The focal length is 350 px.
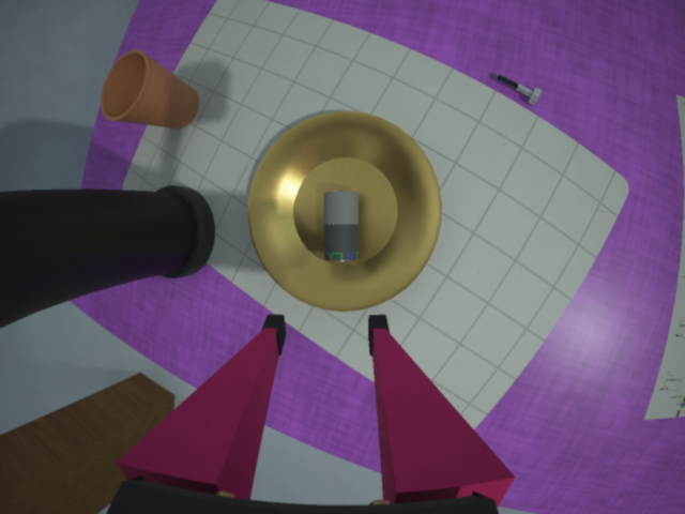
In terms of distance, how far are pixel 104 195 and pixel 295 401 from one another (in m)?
0.238

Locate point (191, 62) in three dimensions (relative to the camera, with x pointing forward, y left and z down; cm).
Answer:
(31.1, 16.1, -20.6)

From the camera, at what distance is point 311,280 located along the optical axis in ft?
0.911

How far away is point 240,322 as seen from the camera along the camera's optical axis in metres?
0.315

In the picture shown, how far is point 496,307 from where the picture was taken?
0.253 meters

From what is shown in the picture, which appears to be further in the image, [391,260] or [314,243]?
[314,243]

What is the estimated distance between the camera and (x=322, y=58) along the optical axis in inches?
10.79

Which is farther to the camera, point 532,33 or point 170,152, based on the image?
point 170,152

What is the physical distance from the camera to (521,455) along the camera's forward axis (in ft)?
0.829

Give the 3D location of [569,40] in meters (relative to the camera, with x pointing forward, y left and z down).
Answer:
(0.215, -0.192, -0.183)

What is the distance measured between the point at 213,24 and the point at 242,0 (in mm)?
40

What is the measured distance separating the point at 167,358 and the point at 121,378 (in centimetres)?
164.3

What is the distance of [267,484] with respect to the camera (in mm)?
1345

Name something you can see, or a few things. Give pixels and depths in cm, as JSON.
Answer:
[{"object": "bolt", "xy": [521, 89], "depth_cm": 22.5}, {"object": "battery", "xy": [341, 226], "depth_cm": 25.1}, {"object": "plate", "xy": [383, 210], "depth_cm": 26.7}, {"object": "cup", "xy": [155, 95], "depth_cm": 24.6}]

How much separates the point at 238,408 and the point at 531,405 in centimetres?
25.5

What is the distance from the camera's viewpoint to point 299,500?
130.8 cm

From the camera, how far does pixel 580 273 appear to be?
0.232m
